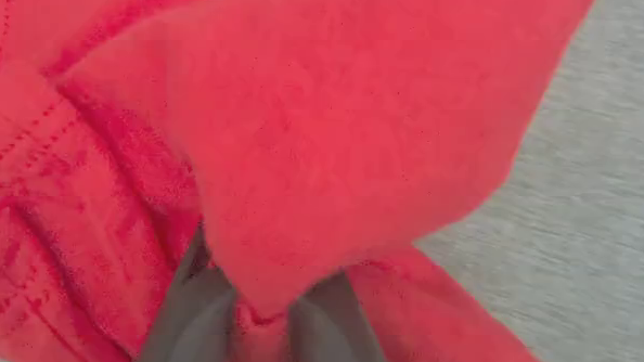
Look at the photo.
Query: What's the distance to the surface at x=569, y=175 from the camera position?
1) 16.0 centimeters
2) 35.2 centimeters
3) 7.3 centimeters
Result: 1) 16.0 centimeters
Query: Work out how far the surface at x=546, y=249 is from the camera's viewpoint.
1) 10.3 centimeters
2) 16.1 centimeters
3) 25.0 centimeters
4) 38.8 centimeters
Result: 2) 16.1 centimeters
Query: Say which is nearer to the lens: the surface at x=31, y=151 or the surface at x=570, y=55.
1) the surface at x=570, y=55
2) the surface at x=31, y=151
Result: 2) the surface at x=31, y=151
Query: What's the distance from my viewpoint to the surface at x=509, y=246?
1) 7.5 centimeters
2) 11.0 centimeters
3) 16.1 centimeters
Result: 3) 16.1 centimeters
